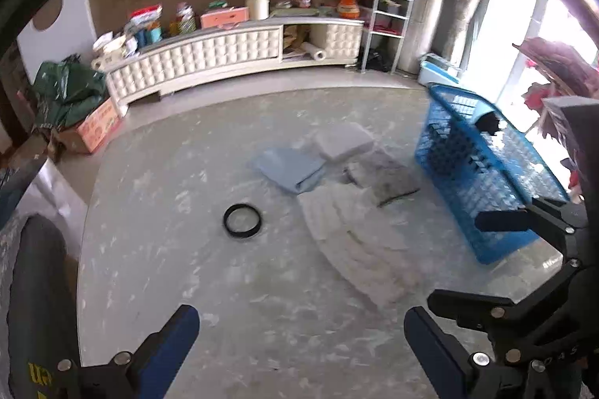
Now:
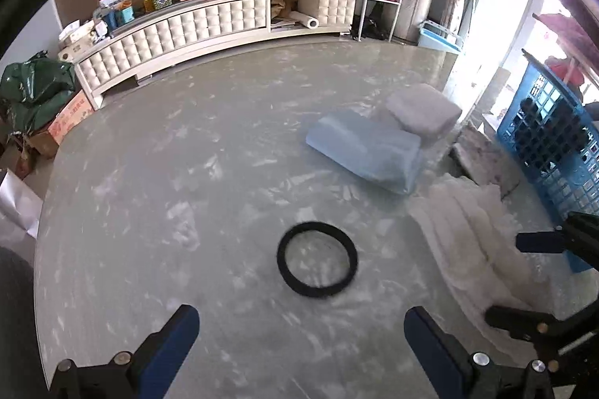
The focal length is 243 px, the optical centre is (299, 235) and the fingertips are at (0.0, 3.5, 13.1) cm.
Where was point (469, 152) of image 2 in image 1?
[366, 168]
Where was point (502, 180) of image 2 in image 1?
[392, 187]
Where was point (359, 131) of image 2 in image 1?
[287, 158]
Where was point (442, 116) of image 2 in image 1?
[349, 145]
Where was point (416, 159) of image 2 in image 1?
[314, 173]
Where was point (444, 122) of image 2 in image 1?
[350, 150]
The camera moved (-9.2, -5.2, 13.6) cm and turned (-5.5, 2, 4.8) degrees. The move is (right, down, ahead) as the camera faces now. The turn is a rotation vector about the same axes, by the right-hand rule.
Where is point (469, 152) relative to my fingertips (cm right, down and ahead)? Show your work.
Match in image 1: (366, 168)
Lens distortion: too large to triangulate
Depth ~ 18.5 cm
Right of the camera ~ 16.7 cm
Down from the camera ~ -8.2 cm
Offset = (right, down, depth) - fingertips = (16.7, -8.2, 18.5) - (0.0, 3.5, 13.1) = (16.7, -11.7, 5.4) cm
Between the fingers? no
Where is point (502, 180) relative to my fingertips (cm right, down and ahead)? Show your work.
Match in image 1: (392, 187)
Lens distortion: too large to triangulate
Depth ~ 17.5 cm
Right of the camera ~ 20.4 cm
Down from the camera ~ -5.5 cm
Offset = (right, down, depth) - fingertips = (20.4, -5.5, 17.5) - (0.0, 3.5, 13.1) = (20.4, -9.0, 4.4) cm
Between the fingers? no
